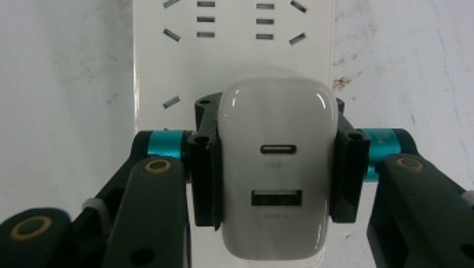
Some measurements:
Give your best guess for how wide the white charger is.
~0.033 meters
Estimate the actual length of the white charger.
~0.059 meters
